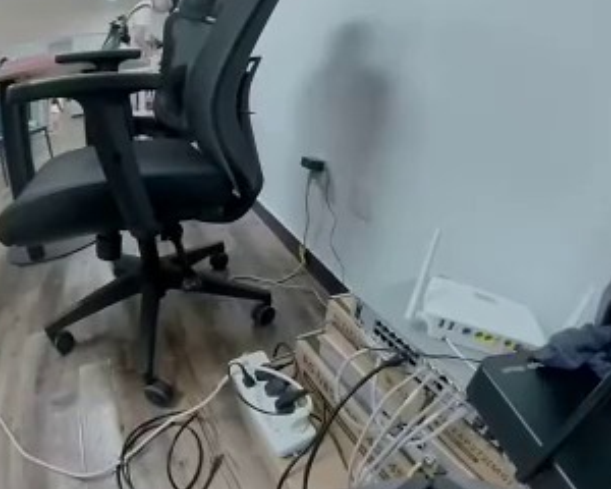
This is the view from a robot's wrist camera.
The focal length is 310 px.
- estimated depth of pixel (324, 390) (millimeters): 513
- pixel (416, 402) to pixel (573, 223) straight line (millimeters): 372
- farthest of pixel (304, 282) and pixel (451, 227): pixel (304, 282)
- real distance pixel (304, 282) to pixel (451, 227) (millimeters): 684
- range delta pixel (251, 190) minus pixel (573, 223) (millimeters): 409
- pixel (416, 402) depth from viewpoint (millimeters): 339
- pixel (302, 267) distance to camera (millimeters): 1280
- true distance pixel (251, 190) to pixel (324, 390) (millimeters): 481
